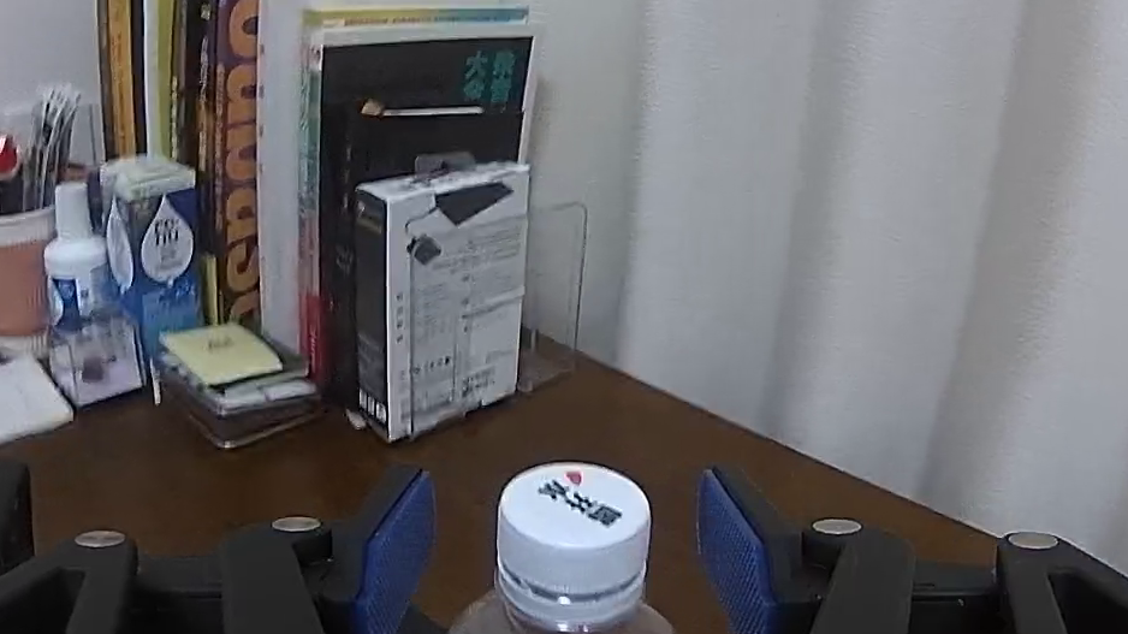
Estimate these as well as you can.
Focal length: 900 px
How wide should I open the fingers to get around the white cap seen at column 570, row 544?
2.7cm
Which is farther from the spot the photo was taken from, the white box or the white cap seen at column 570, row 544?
the white box
